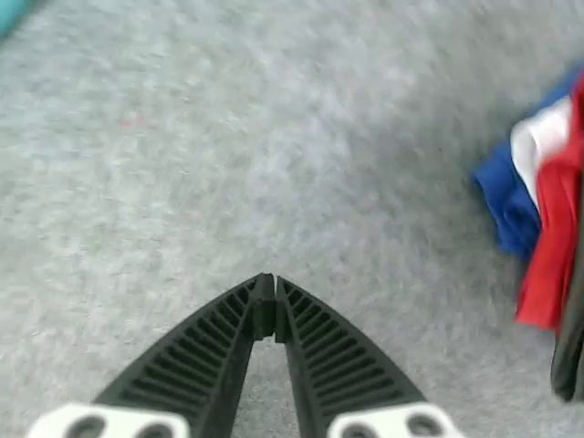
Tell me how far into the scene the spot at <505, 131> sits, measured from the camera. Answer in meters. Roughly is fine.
0.23 m.
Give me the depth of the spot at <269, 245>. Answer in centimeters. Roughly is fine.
22 cm.
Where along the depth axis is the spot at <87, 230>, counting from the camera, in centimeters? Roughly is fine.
22 cm.
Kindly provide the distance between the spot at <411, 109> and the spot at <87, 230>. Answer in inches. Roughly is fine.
7 in.
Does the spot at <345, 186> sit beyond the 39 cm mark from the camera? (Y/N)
N.
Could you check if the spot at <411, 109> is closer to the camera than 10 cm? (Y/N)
N.
